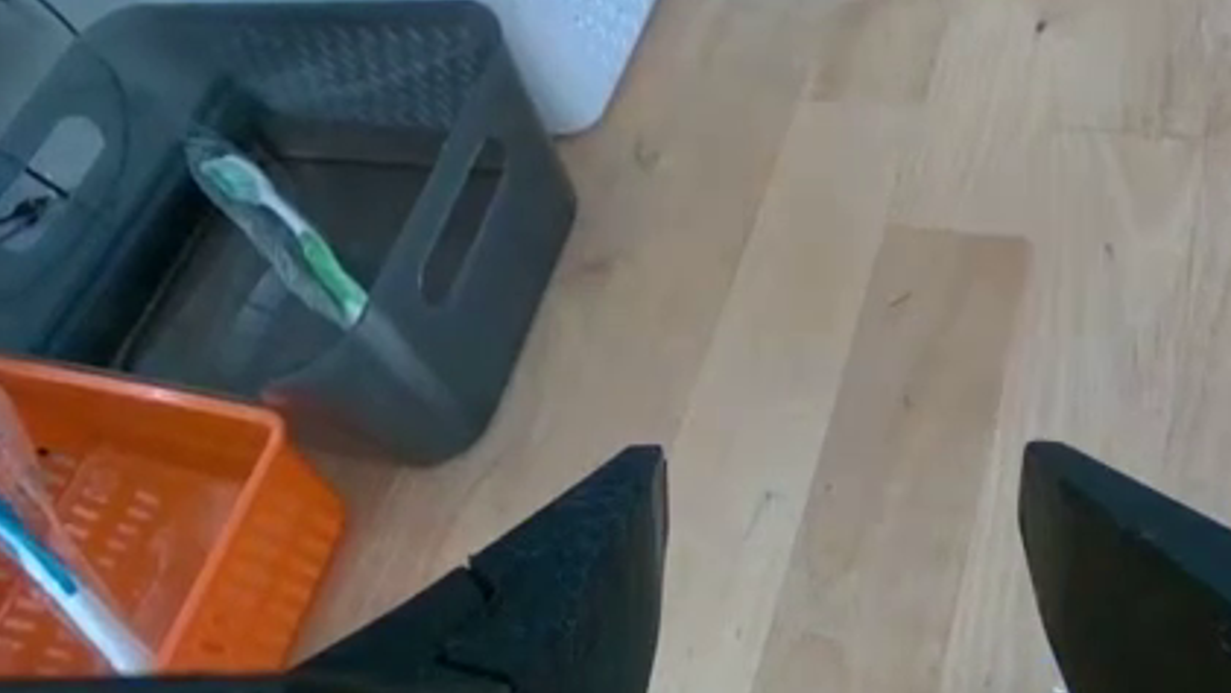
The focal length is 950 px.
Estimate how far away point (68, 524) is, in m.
0.331
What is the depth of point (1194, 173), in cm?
29.6
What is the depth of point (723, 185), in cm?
34.4
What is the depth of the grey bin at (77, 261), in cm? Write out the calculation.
Real span ≈ 20.8 cm
Edge pixels: (17, 114), (550, 271)
Span in pixels = √((550 − 17)² + (271 − 114)²) = 556 px
Distance = focal length × real span / span in pixels = 950 × 20.8 / 556 = 35.5 cm
